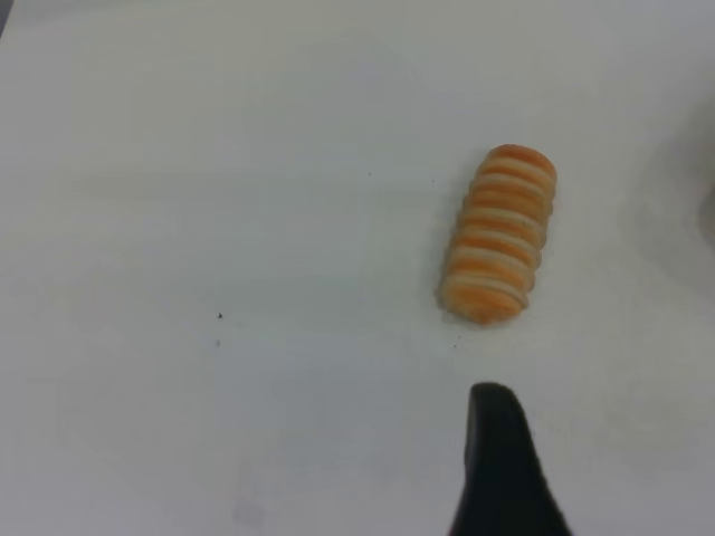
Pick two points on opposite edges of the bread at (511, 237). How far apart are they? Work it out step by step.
Real size ≈ 6.6 cm
Endpoints: (455, 222), (543, 247)
Apparent size = √((543 − 455)² + (247 − 222)²) = 91 px
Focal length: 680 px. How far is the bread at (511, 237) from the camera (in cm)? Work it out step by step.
Distance = focal length × real size ÷ apparent size = 680 × 6.6 ÷ 91 = 49.3 cm
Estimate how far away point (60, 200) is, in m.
0.52
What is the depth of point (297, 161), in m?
0.55
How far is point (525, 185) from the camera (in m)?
0.51
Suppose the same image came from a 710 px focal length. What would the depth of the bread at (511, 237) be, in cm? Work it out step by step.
Distance = focal length × real size ÷ apparent size = 710 × 6.6 ÷ 91 = 51.5 cm
